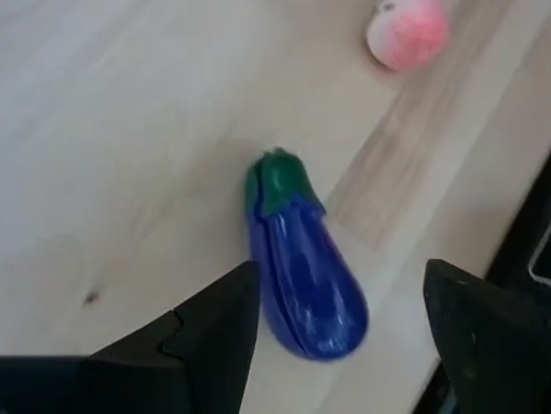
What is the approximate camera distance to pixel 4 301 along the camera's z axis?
0.12 meters

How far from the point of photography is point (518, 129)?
199 millimetres

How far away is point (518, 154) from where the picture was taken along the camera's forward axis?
0.654 ft

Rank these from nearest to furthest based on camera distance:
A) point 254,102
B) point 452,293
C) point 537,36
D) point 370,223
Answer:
point 452,293 → point 254,102 → point 370,223 → point 537,36

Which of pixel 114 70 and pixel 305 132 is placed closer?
pixel 114 70

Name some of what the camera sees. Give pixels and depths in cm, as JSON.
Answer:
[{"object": "purple toy eggplant", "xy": [305, 278], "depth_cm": 12.6}]

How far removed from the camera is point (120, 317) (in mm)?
133

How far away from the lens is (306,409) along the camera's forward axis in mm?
160

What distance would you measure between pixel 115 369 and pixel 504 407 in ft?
0.19

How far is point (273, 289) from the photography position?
0.13 m

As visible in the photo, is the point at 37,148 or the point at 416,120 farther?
the point at 416,120

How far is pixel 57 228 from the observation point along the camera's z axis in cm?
12.6

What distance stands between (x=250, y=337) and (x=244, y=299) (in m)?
0.01

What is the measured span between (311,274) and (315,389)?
0.210ft

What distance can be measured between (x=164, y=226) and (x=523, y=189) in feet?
0.59

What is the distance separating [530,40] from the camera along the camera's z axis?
199mm

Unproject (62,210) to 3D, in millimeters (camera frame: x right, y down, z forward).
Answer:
(-65, 1, 126)

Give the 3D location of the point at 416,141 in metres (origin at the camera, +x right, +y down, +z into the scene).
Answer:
(0.063, -0.029, 0.175)
